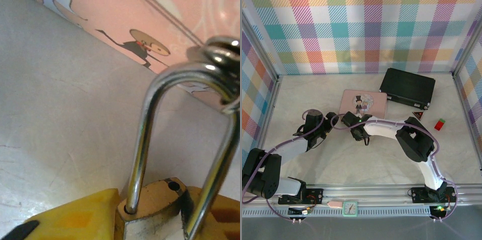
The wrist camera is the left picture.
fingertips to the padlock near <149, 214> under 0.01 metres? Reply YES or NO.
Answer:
NO
